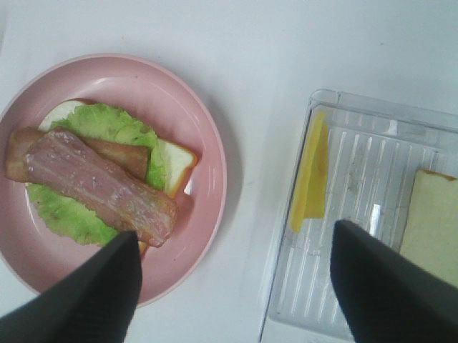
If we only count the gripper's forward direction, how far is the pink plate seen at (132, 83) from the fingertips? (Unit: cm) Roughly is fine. 21 centimetres.
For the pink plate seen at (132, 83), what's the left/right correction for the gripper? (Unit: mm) Left 78 millimetres.
